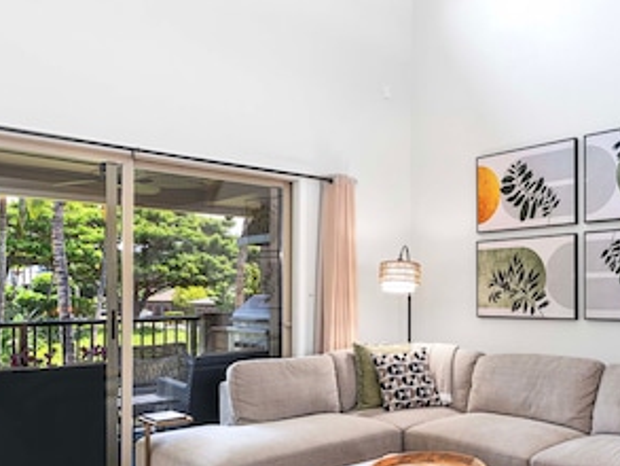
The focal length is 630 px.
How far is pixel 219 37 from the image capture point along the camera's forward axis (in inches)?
177

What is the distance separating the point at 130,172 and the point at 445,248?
229 centimetres

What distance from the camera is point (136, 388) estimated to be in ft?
13.8

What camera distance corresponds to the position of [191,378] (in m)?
4.47

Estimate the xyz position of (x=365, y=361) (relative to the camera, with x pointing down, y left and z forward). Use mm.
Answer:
(881, -386, 4289)

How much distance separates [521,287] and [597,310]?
2.03 feet

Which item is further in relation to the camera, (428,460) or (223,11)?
(223,11)

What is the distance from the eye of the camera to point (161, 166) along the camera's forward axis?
4333mm

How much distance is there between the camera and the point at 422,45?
17.6 ft

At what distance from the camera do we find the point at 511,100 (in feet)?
14.8

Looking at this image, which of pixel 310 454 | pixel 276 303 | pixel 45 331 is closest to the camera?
pixel 310 454

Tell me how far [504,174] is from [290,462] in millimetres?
2518

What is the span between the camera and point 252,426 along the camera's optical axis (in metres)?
3.70

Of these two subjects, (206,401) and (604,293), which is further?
(206,401)

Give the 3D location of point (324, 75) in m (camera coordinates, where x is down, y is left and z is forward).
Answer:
(-1.16, -0.15, 4.94)

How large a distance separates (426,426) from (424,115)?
2691 millimetres

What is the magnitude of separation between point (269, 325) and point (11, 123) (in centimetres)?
202

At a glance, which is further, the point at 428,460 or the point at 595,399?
the point at 595,399

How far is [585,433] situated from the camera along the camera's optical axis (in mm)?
3313

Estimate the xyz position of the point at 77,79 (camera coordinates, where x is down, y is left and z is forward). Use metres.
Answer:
(-0.83, 1.23, 3.98)

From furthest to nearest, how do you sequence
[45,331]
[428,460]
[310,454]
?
[45,331]
[310,454]
[428,460]

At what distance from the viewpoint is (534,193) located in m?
4.23

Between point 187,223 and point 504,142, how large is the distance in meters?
2.29
